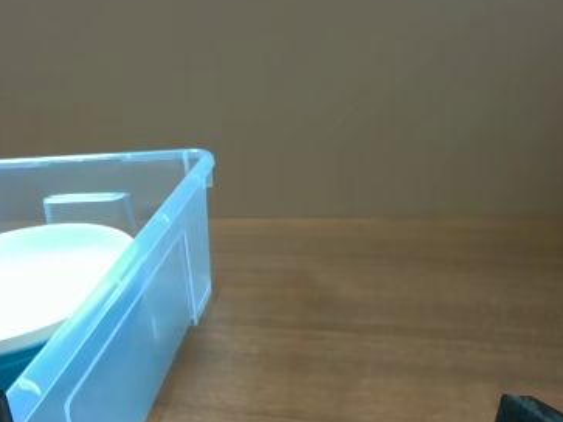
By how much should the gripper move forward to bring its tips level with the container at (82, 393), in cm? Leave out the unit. 10.8
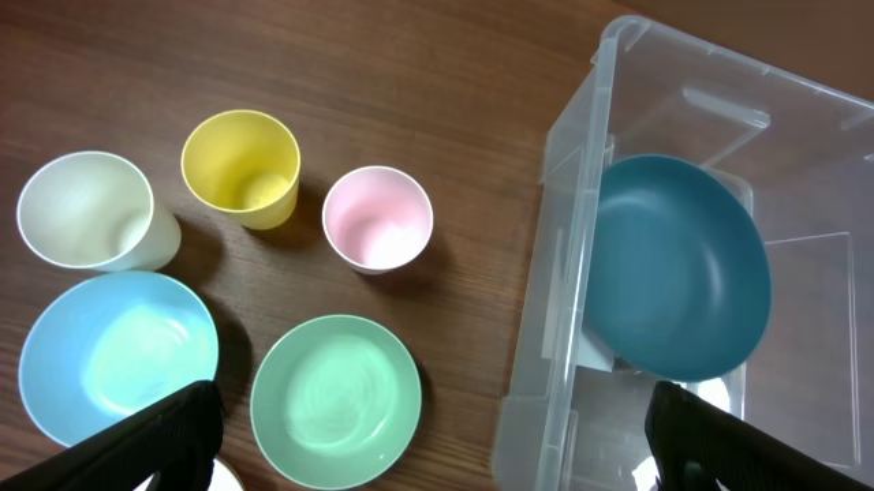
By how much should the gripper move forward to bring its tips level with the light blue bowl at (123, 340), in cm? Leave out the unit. 19.6
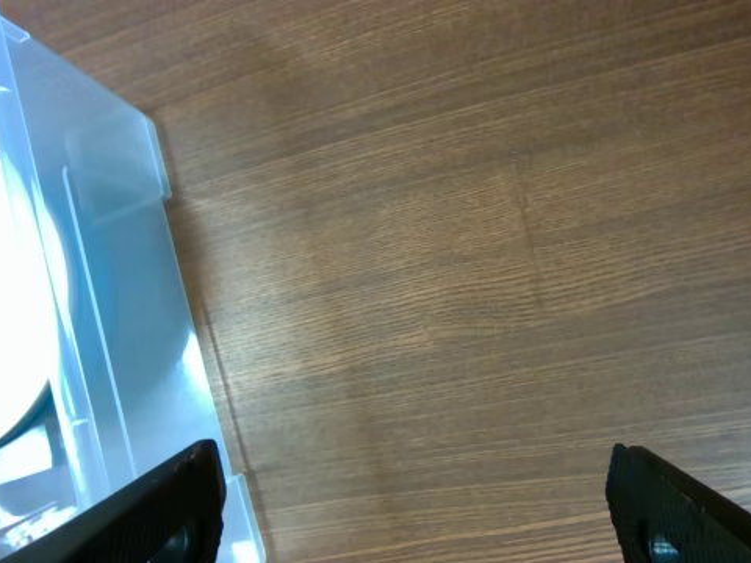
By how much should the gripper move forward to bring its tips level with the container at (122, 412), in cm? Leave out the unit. 12.9
